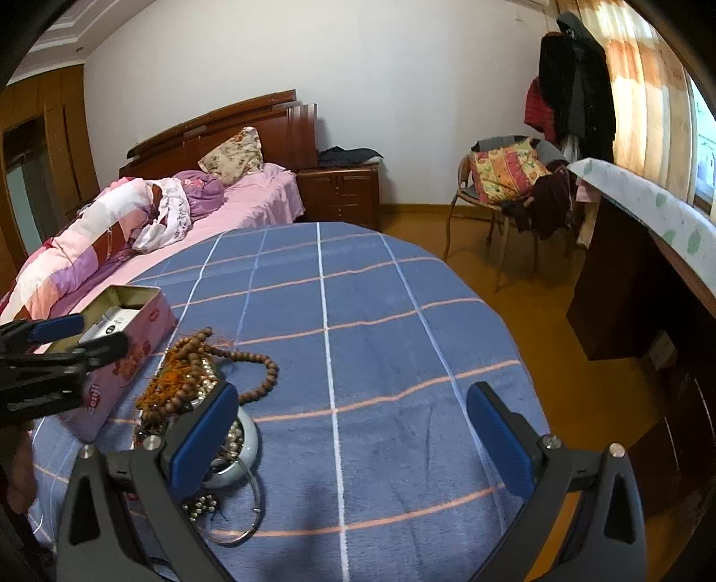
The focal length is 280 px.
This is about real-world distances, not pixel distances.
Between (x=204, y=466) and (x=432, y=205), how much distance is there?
2.259 metres

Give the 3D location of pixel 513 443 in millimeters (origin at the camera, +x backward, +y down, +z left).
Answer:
(-65, 42, -50)

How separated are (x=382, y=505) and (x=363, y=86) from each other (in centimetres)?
216.9

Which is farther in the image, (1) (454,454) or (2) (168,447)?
(1) (454,454)

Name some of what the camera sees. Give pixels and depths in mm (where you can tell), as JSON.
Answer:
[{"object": "small white bowl", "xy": [244, 453], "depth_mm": 154}, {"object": "nightstand", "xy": [339, 192], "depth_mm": 1664}, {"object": "open pink tin box", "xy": [135, 347], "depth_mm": 226}, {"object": "dark desk", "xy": [626, 277]}, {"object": "round table", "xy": [381, 335], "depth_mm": 244}, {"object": "thin metal bangle", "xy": [257, 507]}]

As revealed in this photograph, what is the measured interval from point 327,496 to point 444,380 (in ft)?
0.380

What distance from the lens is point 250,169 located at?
1518 mm

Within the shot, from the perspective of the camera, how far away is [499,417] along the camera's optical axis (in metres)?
0.077

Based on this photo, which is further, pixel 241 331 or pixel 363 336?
pixel 241 331

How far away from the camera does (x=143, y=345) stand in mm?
239

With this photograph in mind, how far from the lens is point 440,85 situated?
4.657 feet

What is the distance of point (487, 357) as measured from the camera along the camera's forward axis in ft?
0.657

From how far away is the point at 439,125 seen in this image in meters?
1.624

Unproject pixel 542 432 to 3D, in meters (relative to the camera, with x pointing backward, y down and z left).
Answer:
(-0.149, 0.093, -0.142)

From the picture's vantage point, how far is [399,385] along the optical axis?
0.198m

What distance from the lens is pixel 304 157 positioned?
1653mm

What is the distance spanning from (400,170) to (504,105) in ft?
3.394
